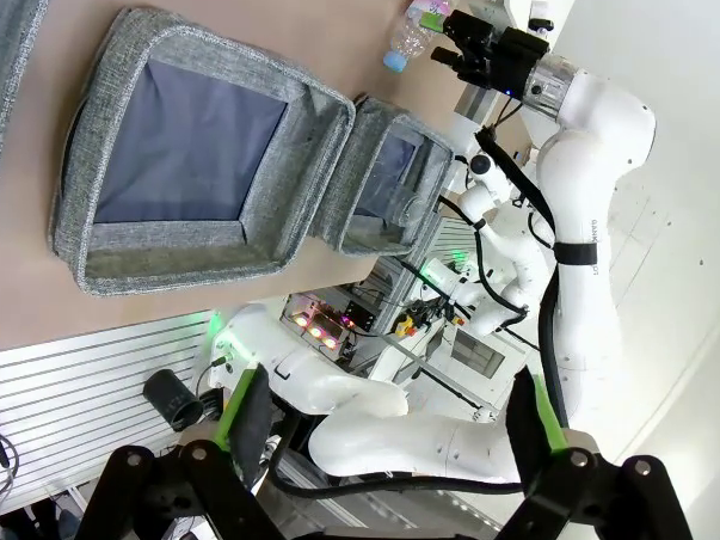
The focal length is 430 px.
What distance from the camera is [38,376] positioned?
20.47 inches

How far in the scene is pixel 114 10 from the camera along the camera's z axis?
0.255 meters

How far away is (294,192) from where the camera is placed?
20.11 inches

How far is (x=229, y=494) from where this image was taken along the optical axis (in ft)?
0.280

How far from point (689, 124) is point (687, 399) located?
2089 mm

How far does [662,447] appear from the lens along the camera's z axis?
237.3 cm

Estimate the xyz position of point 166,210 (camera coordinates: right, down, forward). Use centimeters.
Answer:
(-20.0, -6.1, 41.8)

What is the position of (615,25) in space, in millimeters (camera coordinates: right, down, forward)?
(1915, -1851, 2507)

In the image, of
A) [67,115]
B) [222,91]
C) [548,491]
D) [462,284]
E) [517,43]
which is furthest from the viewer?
[462,284]

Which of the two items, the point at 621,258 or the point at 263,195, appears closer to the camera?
the point at 263,195

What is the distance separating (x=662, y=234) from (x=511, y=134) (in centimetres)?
178.6

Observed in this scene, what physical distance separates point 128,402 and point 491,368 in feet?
7.732

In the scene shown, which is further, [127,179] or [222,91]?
[222,91]

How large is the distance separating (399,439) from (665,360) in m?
3.170

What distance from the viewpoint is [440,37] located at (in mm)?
656

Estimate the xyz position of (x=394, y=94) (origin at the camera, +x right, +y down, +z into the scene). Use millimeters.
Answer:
(54, -277, 651)

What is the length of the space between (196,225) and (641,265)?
336.6 cm

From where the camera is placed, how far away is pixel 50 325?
35.6 centimetres

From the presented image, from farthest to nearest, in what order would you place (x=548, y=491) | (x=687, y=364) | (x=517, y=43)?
(x=687, y=364) → (x=517, y=43) → (x=548, y=491)

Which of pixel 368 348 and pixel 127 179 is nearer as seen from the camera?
pixel 127 179

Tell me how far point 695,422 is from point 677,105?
7.612ft

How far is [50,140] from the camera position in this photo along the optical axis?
27.3 cm

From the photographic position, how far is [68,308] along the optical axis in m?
0.369
